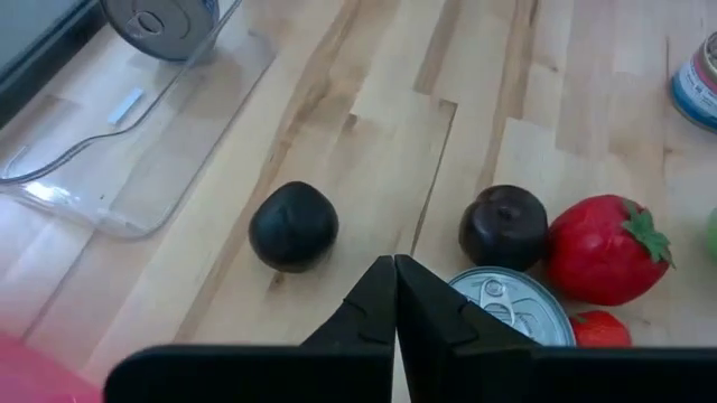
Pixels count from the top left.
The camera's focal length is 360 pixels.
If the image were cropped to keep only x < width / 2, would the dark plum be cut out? yes
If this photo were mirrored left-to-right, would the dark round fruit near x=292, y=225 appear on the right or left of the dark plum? right
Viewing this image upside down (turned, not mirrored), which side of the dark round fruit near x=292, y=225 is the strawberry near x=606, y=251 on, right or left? left
